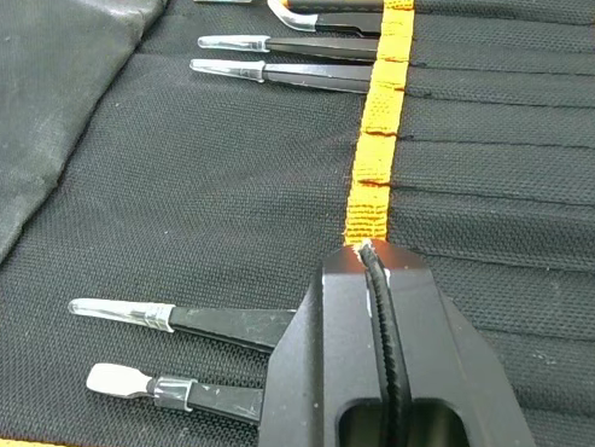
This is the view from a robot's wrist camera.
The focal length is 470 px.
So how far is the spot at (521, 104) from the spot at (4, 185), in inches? 5.7
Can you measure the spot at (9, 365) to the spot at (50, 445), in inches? 0.9
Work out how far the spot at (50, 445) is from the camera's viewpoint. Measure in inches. 3.7
